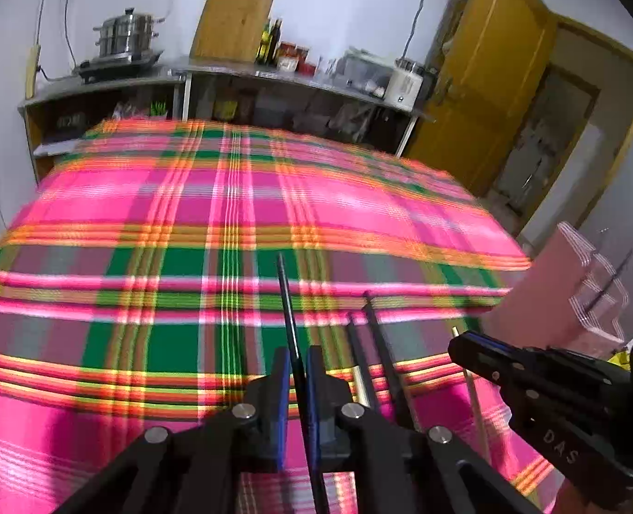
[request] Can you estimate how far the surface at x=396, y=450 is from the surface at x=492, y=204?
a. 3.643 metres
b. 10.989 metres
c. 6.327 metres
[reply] a
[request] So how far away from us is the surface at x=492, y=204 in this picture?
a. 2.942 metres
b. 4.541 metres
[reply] a
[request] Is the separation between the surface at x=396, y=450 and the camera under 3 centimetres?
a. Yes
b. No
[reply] b
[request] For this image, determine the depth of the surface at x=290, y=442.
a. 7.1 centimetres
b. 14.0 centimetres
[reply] b
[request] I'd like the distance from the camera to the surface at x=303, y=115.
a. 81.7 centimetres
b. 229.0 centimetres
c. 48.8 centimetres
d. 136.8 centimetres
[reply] d
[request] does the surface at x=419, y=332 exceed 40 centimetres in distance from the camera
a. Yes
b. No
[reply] b
